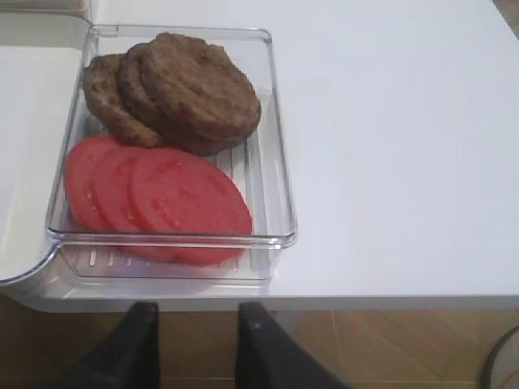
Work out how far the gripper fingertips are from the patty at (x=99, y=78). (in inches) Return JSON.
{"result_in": 9.8}
